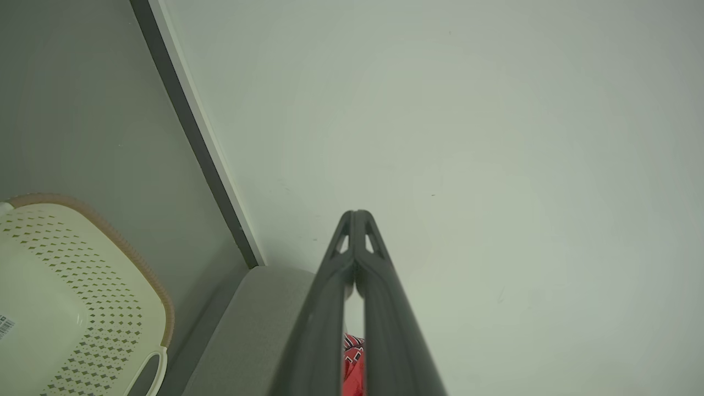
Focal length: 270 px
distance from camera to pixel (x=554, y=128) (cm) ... 50.4
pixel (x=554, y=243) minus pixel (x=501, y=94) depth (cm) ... 10.7
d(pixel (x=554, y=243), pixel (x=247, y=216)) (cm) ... 79.4
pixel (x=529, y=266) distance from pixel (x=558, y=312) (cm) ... 24.2
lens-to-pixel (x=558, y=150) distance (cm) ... 52.0
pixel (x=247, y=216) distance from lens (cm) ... 73.9
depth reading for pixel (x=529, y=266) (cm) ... 68.5
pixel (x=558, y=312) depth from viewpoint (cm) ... 77.6
